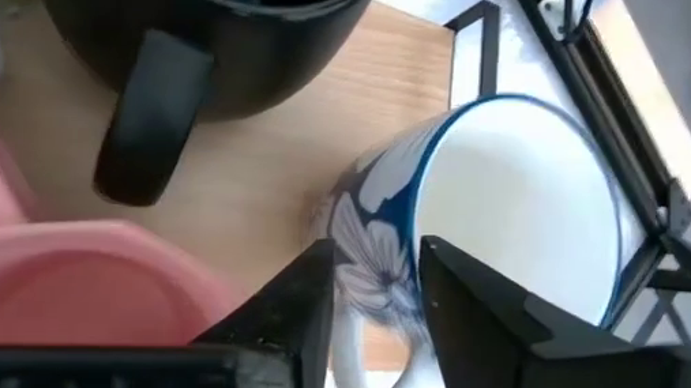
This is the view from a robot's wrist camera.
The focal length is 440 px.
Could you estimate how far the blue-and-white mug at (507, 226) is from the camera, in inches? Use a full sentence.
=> In this image, the depth of the blue-and-white mug at (507, 226) is roughly 6.5 inches.
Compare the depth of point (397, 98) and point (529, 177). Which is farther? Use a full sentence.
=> Comparing point (529, 177) and point (397, 98), the more distant object is point (397, 98).
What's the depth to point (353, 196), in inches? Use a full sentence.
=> Seen from the camera, point (353, 196) lies at a depth of 5.6 inches.
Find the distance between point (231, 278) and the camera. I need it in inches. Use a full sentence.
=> The estimated depth of point (231, 278) from the camera is 7.8 inches.
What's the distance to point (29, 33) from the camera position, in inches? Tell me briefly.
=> In camera coordinates, point (29, 33) has a depth of 6.7 inches.
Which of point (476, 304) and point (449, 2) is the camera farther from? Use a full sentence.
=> In terms of distance to the camera, between point (476, 304) and point (449, 2) the larger belongs to point (449, 2).
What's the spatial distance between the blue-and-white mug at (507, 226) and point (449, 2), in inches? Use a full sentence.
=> A string stretched from the blue-and-white mug at (507, 226) to point (449, 2) would measure 15.0 inches.
